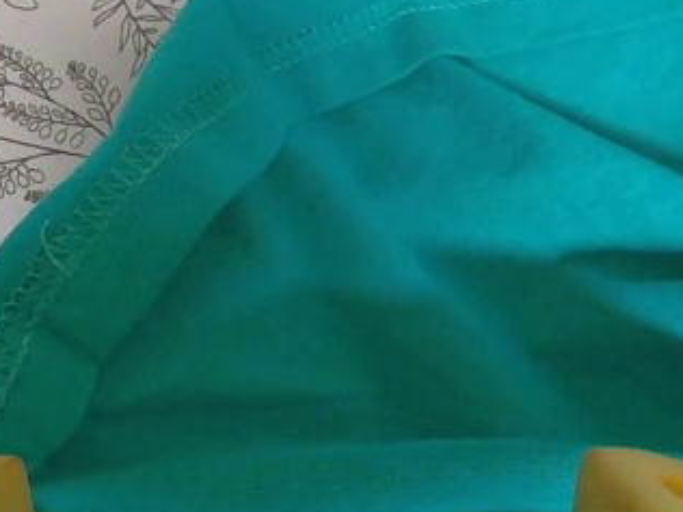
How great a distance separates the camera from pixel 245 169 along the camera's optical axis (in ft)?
0.525

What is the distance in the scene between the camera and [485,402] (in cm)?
17.2

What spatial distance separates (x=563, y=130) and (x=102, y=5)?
0.324ft

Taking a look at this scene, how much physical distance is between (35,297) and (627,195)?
11.8 centimetres

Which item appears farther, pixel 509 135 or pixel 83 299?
pixel 509 135

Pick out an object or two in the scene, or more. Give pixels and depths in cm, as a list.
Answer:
- stitched hem (238,74): 15.6 cm

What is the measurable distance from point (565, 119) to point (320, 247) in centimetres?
5.8

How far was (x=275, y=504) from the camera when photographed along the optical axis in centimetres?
15.1

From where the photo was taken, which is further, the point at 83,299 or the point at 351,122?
the point at 351,122

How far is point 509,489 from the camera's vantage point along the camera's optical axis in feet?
0.510

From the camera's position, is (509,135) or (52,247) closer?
(52,247)

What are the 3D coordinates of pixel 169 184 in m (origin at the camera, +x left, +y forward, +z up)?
(0.031, 0.151, 0.013)

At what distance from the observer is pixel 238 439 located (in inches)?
6.47

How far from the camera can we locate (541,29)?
0.576 feet

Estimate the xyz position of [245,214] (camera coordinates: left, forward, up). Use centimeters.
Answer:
(1.9, 16.5, 0.8)

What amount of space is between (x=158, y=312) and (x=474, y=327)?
0.206 ft

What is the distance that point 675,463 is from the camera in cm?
8.9

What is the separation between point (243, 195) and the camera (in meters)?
0.165
